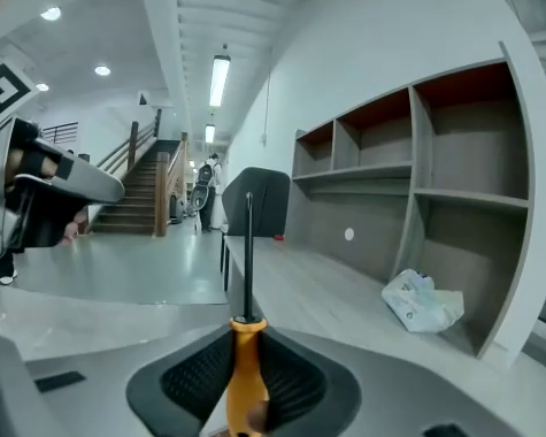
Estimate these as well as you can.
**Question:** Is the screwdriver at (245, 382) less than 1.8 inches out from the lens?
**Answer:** No

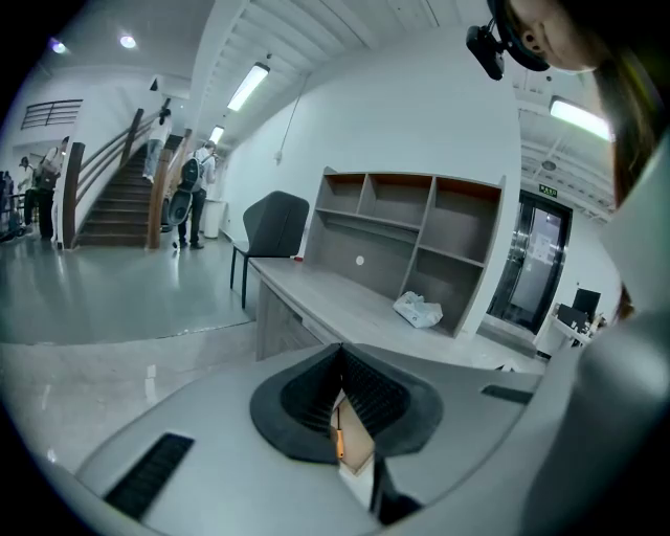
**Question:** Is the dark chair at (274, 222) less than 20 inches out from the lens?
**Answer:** No

